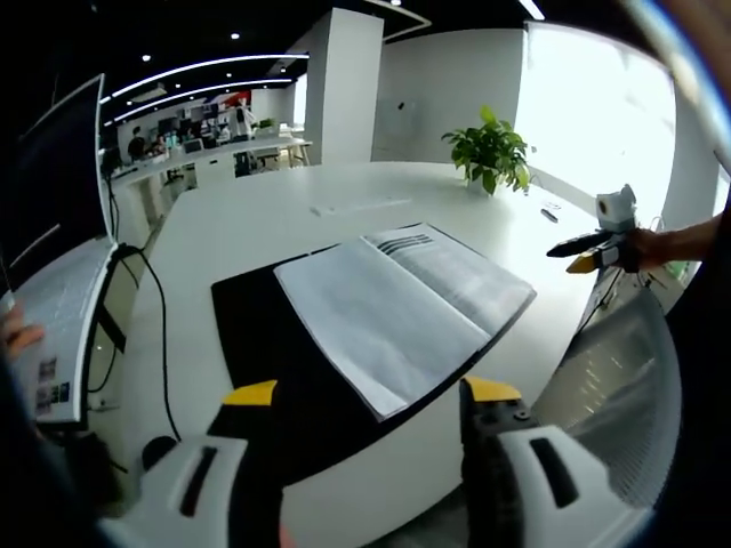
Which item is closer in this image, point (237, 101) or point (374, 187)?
point (374, 187)

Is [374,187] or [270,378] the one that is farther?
[374,187]

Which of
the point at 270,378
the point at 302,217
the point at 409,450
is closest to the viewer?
the point at 409,450

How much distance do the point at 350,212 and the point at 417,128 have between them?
3.04m

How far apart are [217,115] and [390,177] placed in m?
4.73

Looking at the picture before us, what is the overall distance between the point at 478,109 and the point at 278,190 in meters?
2.64

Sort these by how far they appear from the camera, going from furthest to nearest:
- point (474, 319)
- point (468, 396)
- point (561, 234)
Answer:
point (561, 234) → point (474, 319) → point (468, 396)

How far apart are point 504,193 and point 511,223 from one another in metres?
0.46

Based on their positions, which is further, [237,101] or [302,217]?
[237,101]

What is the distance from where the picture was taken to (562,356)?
10.20 inches

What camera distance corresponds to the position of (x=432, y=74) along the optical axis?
2.33 m

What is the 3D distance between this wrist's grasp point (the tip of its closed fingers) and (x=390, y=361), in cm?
14.9

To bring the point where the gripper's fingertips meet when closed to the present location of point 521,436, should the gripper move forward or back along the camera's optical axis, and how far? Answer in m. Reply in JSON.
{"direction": "back", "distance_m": 0.059}

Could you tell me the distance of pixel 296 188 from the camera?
29.56 inches

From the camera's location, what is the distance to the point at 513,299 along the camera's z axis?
348 millimetres

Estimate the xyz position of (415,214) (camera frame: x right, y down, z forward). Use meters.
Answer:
(0.121, -0.161, 0.628)

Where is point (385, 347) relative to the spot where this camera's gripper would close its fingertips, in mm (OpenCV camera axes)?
(14, 28, 158)

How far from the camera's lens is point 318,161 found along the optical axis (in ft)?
9.00

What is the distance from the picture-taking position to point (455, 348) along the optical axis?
27.2 cm

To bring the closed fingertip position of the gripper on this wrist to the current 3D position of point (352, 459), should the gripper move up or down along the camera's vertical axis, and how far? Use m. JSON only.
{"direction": "down", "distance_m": 0.108}

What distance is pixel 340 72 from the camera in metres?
2.08

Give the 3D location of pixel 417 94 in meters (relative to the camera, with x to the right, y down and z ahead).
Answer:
(0.660, -2.509, 2.637)

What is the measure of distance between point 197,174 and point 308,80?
1.90 m

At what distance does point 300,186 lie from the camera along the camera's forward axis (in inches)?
30.38

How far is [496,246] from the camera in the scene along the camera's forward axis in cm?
51.9

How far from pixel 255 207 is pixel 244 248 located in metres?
0.24

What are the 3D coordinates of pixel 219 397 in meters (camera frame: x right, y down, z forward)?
(-0.161, 0.133, 0.195)
